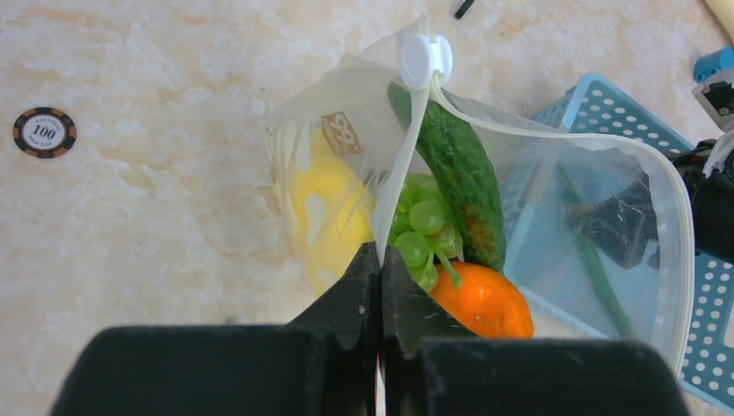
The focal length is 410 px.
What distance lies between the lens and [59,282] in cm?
30.7

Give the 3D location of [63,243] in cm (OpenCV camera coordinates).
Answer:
(-23.0, 2.7, 31.1)

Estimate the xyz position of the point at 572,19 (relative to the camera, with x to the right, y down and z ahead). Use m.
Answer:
(0.242, -0.222, 0.463)

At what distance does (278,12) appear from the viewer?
1.224 feet

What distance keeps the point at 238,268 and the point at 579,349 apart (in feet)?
1.099

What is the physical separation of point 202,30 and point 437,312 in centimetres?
35.8

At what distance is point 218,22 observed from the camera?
358mm

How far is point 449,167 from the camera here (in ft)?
0.602

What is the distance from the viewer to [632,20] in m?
0.487

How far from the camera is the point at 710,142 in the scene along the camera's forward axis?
0.313 m

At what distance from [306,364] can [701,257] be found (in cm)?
56.6

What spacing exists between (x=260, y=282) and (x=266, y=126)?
13.5cm

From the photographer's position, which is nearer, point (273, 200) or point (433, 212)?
point (433, 212)

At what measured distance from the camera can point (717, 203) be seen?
0.930 feet

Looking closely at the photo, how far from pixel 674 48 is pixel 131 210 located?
0.643m

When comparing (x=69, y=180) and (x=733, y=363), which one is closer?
(x=69, y=180)

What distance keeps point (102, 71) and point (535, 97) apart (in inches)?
16.31

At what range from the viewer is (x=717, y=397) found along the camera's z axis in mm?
367

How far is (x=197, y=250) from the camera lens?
1.096 feet

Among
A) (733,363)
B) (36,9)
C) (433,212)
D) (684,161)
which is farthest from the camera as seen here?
(733,363)

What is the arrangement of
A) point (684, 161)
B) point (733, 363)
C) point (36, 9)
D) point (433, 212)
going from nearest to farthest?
point (433, 212) < point (684, 161) < point (36, 9) < point (733, 363)

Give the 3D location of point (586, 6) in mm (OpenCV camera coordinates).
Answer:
(263, -242, 470)

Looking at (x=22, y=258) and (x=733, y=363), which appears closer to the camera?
(x=22, y=258)
